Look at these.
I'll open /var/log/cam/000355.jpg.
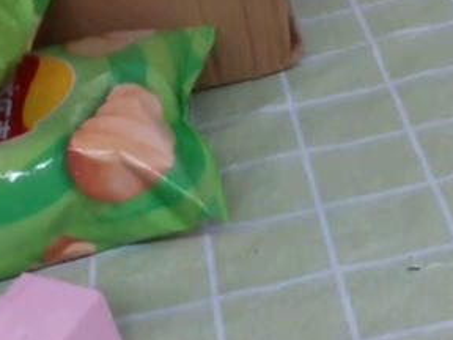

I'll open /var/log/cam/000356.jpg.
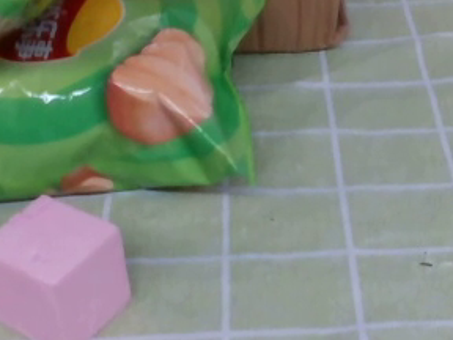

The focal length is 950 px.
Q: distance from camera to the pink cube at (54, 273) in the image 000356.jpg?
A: 31.0 cm
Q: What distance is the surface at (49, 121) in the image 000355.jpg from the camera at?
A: 37.5 cm
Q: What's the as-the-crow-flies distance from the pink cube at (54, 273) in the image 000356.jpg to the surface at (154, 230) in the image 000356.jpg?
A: 7.3 cm
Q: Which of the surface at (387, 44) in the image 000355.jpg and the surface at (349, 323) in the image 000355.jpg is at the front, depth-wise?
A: the surface at (349, 323) in the image 000355.jpg
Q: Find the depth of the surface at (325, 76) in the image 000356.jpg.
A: 46.5 cm
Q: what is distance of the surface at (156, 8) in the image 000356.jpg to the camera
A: 39.9 cm
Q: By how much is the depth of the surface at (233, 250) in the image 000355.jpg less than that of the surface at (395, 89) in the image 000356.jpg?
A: 6.8 cm
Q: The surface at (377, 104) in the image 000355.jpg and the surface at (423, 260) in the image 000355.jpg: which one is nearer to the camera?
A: the surface at (423, 260) in the image 000355.jpg
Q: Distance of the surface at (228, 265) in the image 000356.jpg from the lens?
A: 36.0 cm
